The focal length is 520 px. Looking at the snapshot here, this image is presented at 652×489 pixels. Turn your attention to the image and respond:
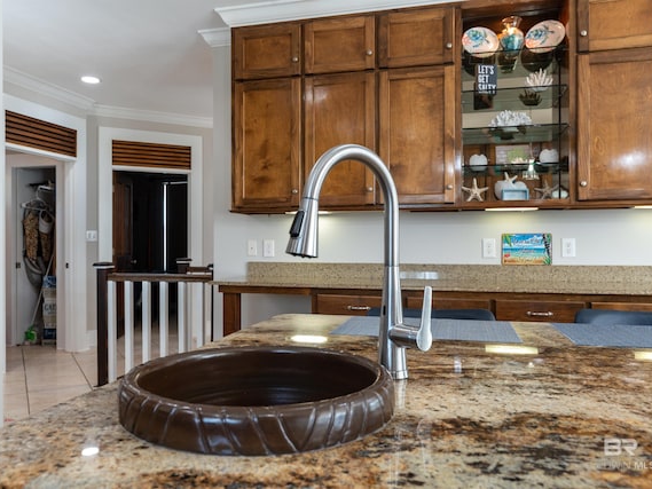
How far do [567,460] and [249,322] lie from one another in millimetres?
3246

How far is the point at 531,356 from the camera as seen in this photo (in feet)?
3.60

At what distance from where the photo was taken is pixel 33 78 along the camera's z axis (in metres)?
4.48

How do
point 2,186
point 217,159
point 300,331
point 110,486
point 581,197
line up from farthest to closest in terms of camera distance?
point 217,159 > point 581,197 > point 2,186 > point 300,331 > point 110,486

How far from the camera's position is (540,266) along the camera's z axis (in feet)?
10.5

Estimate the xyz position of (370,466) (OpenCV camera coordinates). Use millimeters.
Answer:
(47, 235, 551)

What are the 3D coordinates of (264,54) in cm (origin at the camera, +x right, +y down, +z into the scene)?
(-40, -122, 332)

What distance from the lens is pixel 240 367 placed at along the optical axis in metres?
0.88

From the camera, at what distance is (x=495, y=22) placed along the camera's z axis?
324 centimetres

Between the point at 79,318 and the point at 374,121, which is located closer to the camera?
the point at 374,121

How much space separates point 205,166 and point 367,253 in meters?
3.10

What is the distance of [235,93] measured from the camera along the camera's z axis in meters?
3.35

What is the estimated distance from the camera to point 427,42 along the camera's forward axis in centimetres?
309

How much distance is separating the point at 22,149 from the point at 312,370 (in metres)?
4.55

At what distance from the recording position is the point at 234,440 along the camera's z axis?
1.85ft

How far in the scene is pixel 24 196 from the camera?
5562 mm

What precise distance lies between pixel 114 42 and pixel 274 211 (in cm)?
178

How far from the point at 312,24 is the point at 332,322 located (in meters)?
2.32

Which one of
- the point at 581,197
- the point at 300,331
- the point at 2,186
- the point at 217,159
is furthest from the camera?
the point at 217,159

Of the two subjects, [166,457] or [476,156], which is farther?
[476,156]

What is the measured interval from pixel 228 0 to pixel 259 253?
162 centimetres

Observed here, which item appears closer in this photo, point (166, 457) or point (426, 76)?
point (166, 457)

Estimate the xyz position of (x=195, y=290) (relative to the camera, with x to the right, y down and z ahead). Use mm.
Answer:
(-902, 316, 3568)
